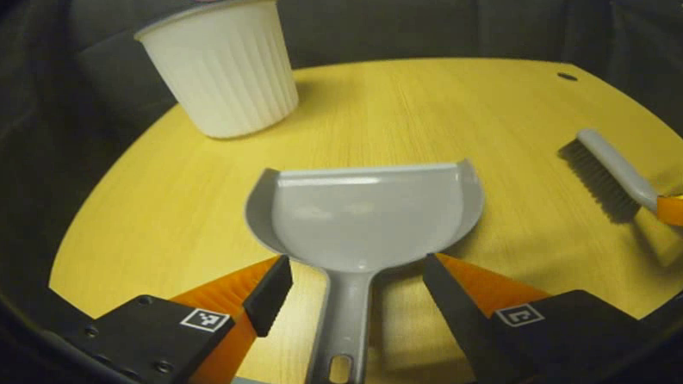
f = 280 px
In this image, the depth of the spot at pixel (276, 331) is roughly 165mm.
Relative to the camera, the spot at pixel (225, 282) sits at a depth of 115mm.
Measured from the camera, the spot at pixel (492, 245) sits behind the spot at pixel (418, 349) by 44mm.
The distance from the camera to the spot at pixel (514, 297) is 86mm.
